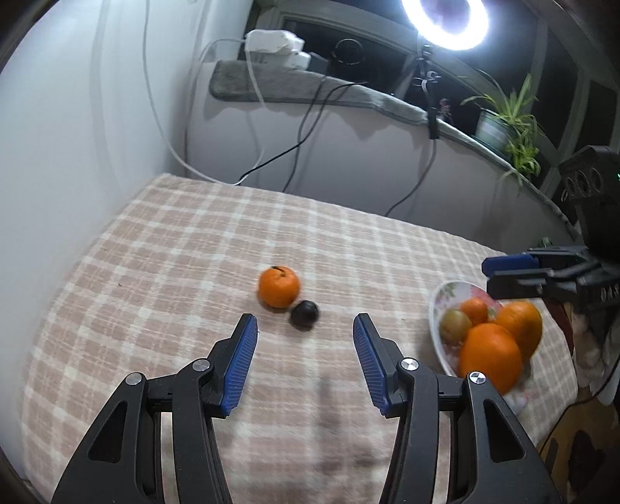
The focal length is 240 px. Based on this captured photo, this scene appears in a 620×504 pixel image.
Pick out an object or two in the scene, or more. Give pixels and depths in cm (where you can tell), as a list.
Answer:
- potted spider plant (503, 120)
- beige-and-cream checked tablecloth (217, 240): 25.1 cm
- ring light (445, 19)
- small tangerine (279, 287): 19.5 cm
- grey ledge (310, 87): 35.6 cm

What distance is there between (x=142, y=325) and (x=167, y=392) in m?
0.124

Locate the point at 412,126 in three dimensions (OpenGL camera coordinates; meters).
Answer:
(0.222, 0.273, -0.405)

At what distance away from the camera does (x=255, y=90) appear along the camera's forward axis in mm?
349

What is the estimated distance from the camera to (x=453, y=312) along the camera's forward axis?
0.622 ft

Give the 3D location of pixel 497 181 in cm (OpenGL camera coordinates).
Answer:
(52.6, 20.9, -46.8)

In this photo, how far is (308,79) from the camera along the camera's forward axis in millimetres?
345

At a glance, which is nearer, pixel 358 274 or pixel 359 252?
pixel 358 274

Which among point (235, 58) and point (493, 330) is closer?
point (493, 330)

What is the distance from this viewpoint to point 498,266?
162 millimetres

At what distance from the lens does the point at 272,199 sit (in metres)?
0.334

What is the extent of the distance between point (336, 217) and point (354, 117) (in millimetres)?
229

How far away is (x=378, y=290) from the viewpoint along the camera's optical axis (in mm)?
254

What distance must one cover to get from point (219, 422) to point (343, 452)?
0.287 ft

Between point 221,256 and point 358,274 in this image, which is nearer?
point 221,256

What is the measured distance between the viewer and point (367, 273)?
0.887 ft

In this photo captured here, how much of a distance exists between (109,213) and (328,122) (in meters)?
0.407

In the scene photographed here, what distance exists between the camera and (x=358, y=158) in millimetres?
464
